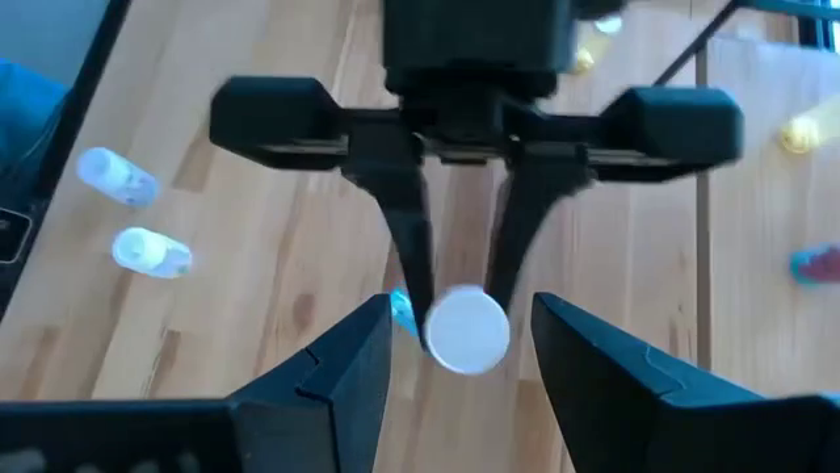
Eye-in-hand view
Suppose the camera were aimed squarely at the white cap at pixel [467, 326]. Which way, right or left, should it pan to center the bottle at pixel [147, 251]?
Options: right | left
left
Would it be incorrect to say the bottle at pixel [147, 251] sits farther from the lens than the white cap at pixel [467, 326]?
Options: yes | no
no
Moving from the white cap at pixel [467, 326] to the bottle at pixel [147, 251], does the horizontal pixel coordinate increase?
Options: yes | no
no
